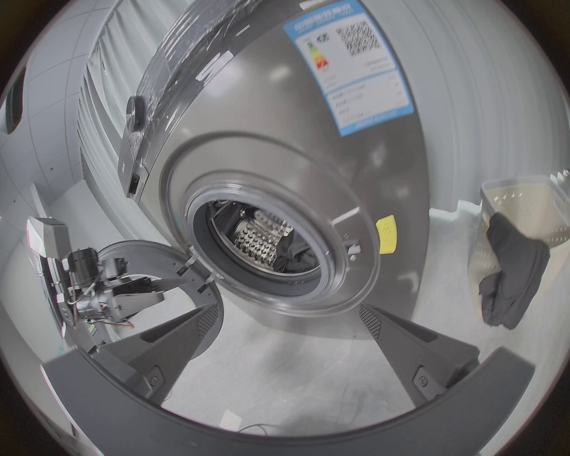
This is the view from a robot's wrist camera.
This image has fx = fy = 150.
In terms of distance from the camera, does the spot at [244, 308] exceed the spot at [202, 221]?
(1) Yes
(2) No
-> 1
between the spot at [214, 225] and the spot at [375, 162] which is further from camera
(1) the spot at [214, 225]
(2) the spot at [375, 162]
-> 1
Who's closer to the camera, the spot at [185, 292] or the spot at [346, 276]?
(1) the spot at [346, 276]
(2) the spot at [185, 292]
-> 1
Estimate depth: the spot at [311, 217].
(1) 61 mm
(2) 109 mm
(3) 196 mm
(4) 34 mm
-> 3
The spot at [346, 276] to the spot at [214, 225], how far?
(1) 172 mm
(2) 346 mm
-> 2
